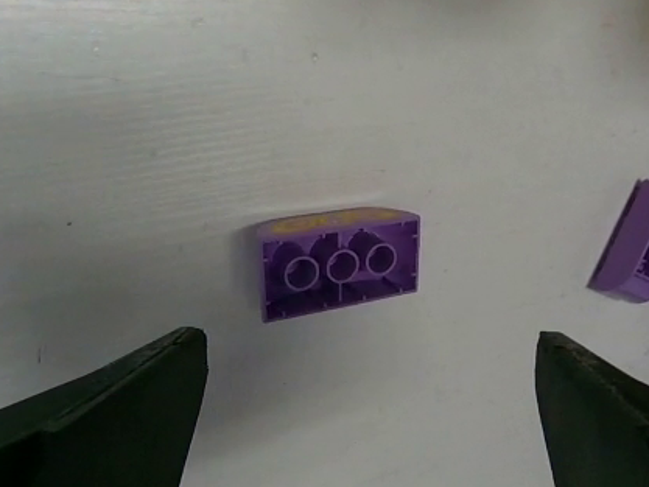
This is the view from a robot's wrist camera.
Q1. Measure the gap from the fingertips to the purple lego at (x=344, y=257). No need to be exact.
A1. 0.08 m.

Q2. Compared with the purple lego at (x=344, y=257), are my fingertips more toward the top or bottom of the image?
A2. Bottom.

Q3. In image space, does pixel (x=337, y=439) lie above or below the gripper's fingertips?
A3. Below.

